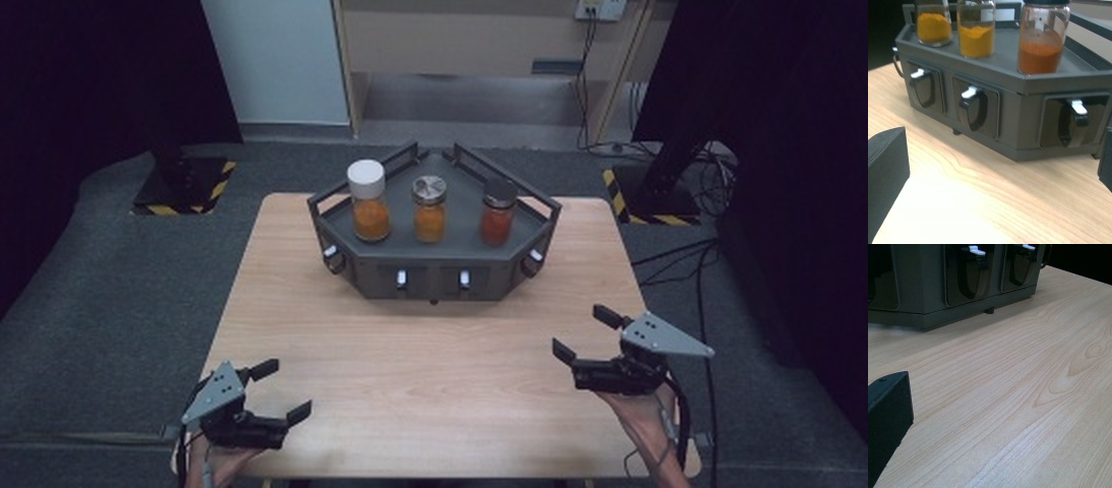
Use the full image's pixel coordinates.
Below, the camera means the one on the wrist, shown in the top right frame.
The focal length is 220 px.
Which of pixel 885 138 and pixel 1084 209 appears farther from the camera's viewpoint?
pixel 1084 209

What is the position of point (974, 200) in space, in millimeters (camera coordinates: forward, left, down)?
(236, 17, 84)

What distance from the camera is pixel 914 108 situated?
39.1cm

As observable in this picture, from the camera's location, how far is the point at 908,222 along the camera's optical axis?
215 mm

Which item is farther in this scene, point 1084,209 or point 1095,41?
point 1095,41

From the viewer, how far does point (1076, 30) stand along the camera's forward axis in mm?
1546

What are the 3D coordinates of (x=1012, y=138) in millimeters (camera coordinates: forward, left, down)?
(259, -27, 20)

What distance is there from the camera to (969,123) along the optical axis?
10.65 inches

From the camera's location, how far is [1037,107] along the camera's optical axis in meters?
0.232

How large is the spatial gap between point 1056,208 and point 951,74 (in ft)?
0.645

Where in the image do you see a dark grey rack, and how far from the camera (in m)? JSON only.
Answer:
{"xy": [1024, 109], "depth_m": 0.232}

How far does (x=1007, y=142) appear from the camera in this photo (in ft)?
0.881

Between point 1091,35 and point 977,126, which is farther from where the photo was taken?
point 1091,35

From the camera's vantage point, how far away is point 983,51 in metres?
0.343

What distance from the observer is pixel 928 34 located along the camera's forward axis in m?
0.378

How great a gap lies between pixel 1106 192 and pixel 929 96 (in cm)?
25.5

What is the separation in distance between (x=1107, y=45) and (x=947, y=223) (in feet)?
5.257

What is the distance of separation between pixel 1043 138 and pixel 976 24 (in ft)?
0.635
